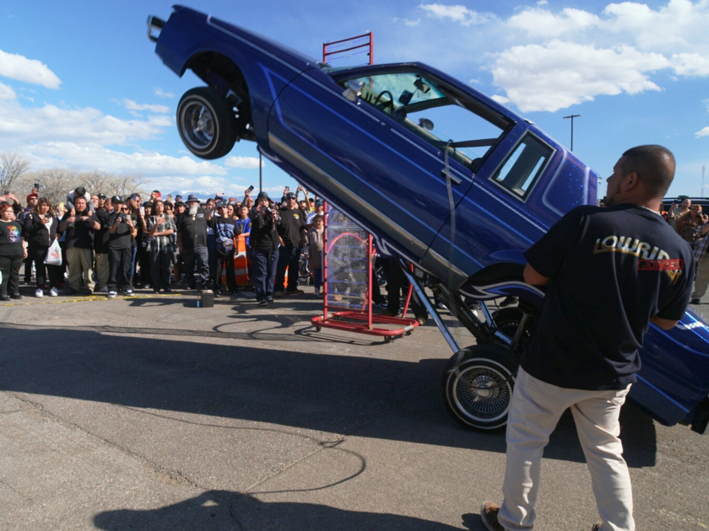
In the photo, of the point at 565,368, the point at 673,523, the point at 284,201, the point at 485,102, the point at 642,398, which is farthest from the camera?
the point at 284,201

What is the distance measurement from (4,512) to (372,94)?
3.85m

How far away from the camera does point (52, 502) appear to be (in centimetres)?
258

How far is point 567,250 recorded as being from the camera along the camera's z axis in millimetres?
2227

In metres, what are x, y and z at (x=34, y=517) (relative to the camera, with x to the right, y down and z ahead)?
(-1.63, 1.29, 2.45)

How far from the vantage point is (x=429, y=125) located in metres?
4.37

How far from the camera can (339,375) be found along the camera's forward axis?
491 centimetres

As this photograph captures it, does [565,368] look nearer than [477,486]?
Yes

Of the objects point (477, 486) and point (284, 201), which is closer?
point (477, 486)

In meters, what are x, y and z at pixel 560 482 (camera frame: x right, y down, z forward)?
(1.21, 1.29, 3.13)

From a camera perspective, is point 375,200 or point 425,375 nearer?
point 375,200

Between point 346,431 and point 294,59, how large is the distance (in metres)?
3.15

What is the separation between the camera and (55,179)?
71.3 metres

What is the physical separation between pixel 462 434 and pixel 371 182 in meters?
2.01

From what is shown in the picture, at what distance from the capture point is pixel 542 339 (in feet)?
7.57

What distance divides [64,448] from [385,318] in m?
4.42

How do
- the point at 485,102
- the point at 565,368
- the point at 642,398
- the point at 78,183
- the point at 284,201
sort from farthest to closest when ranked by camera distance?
the point at 78,183
the point at 284,201
the point at 485,102
the point at 642,398
the point at 565,368

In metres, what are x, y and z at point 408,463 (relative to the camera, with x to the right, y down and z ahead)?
(0.33, 1.25, 3.21)

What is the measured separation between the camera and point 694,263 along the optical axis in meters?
2.35

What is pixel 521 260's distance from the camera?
369 centimetres

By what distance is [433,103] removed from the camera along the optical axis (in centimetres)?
453

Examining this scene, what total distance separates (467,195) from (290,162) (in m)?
1.53

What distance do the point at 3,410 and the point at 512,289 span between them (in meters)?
4.00
